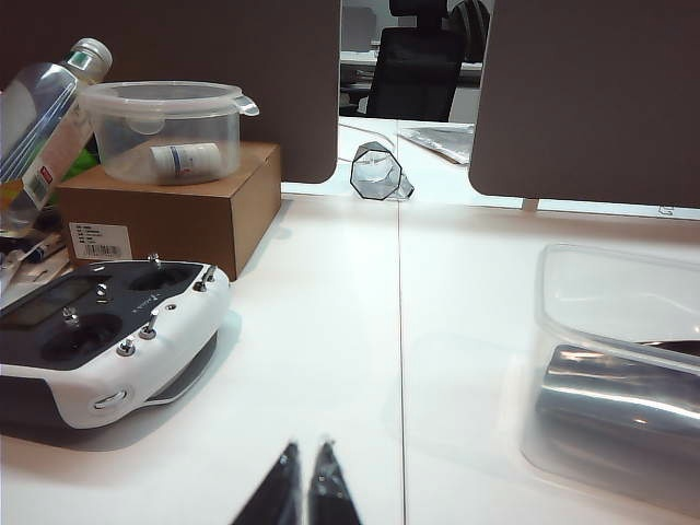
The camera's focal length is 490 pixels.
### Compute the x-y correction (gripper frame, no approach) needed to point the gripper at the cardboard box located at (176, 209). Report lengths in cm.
left by 16.7 cm, then down by 10.4 cm

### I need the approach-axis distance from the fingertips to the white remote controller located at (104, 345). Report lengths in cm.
17.5 cm

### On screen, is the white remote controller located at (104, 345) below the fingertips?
no

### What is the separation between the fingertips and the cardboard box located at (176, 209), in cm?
42.0 cm

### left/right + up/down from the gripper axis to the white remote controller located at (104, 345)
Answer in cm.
left by 14.7 cm, then down by 11.1 cm

